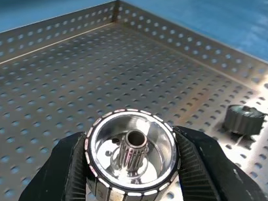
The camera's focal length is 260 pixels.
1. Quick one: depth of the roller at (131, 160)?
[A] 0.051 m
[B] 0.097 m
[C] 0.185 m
B
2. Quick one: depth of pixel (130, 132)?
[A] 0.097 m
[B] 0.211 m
A
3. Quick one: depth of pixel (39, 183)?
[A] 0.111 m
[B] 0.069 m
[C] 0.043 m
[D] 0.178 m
B
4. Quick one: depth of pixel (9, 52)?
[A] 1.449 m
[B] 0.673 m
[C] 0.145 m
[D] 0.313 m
D
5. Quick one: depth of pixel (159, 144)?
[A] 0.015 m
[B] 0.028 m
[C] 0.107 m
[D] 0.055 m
C
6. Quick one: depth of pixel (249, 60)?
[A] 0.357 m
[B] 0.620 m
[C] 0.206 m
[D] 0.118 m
A
